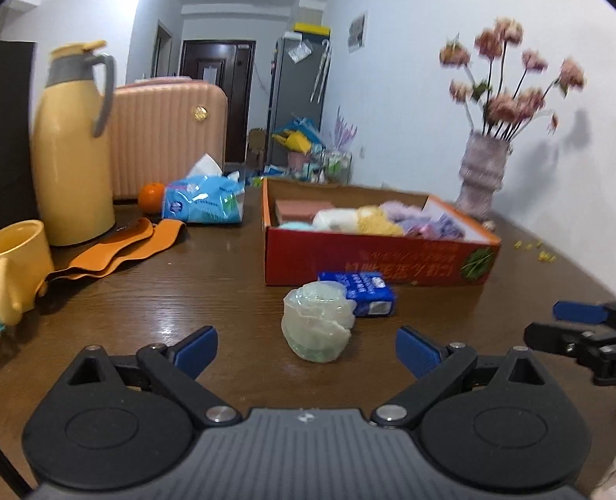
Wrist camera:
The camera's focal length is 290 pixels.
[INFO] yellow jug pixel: (x=71, y=153)
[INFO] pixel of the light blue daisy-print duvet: Not in frame
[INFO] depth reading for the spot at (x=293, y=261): 31.2 centimetres
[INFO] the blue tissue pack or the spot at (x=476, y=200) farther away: The spot at (x=476, y=200)
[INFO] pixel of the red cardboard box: (x=371, y=258)
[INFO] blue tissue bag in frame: Yes
